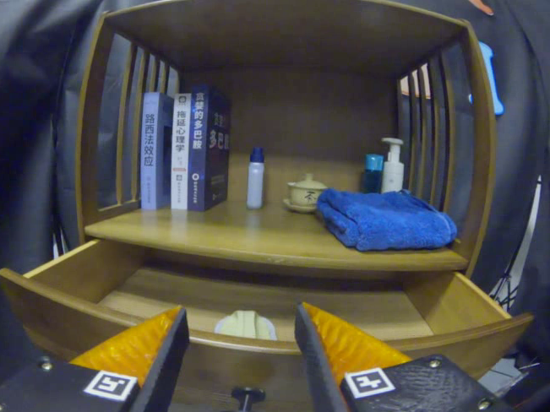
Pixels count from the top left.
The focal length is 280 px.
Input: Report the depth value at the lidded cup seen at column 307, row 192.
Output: 50.8 centimeters, roughly.
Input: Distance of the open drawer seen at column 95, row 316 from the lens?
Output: I'd say 16.3 centimeters.
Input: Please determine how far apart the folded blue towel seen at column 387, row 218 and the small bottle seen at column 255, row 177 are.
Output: approx 28.3 centimeters
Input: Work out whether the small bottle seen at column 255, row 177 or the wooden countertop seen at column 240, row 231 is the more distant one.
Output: the small bottle
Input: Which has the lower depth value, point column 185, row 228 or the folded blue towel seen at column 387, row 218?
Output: the folded blue towel seen at column 387, row 218
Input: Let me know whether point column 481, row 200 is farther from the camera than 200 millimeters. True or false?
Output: true
